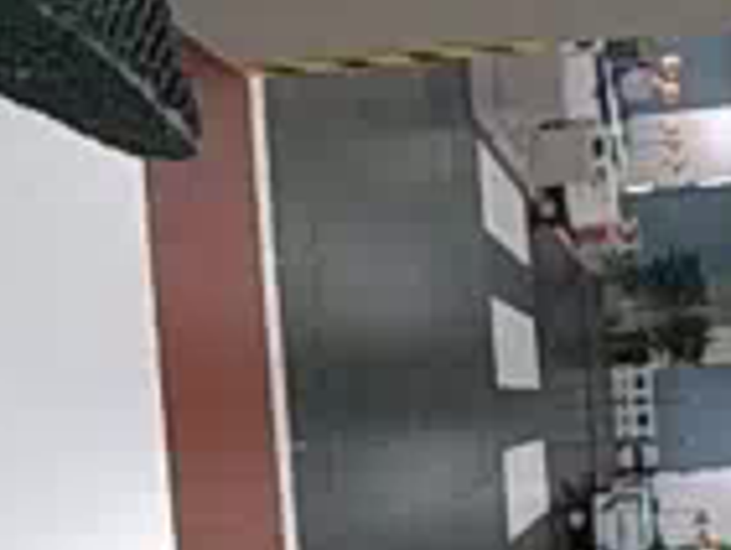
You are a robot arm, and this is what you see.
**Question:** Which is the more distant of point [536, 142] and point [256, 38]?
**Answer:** point [536, 142]

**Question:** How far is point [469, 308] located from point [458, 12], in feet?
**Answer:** 11.4

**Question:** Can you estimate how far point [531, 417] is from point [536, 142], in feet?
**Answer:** 6.8

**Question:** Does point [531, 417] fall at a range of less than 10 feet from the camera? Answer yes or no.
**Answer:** no

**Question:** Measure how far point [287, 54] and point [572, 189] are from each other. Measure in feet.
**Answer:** 19.5

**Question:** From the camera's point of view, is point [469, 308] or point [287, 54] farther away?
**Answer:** point [469, 308]

